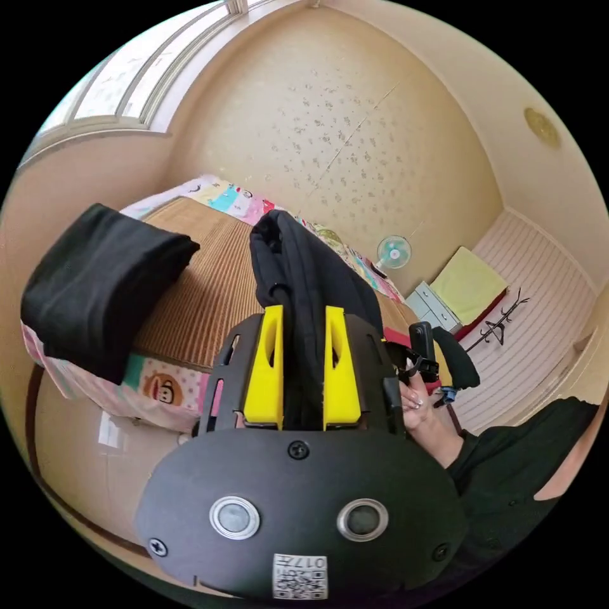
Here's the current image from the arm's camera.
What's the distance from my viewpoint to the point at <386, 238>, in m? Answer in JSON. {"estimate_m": 1.922}
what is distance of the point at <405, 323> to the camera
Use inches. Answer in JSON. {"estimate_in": 54.8}
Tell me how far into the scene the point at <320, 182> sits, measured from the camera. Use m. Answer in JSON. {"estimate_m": 1.621}
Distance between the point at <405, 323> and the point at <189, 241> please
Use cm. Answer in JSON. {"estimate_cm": 155.4}
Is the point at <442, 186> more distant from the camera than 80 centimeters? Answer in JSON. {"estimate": true}
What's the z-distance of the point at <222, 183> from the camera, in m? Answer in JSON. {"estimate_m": 1.351}
